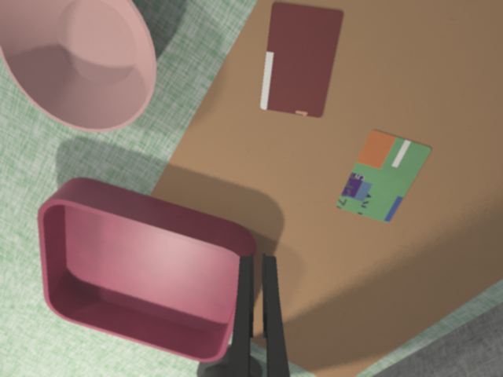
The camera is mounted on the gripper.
Would a move to the left bring the gripper in line with the tray at x=141, y=268? True or false?
True.

Verify: TCP axis passes within 2 cm of the card at x=299, y=58. True or false?
False.

Left/right offset of the bowl at x=80, y=60 with respect to the end effector? (Unit: cm) Round it. Count right as positive.
-15

From the jaws, how far left or right is the card at x=382, y=176? (Unit: cm) Round it. Count right as positive.
11

How far in front of the end effector tip, along its axis, is the tray at x=141, y=268? (Unit: cm) Round it.
21

What's the approach-axis offset to the bowl at x=80, y=60 from the fingertips? (Unit: cm) Round it.
25

Figure out the distance from the fingertips to the spot at x=464, y=197. (Unit: cm) Round it.
30

Along the approach direction, how far must the gripper still advance to reach the card at x=382, y=176? (Unit: cm) Round it.
20

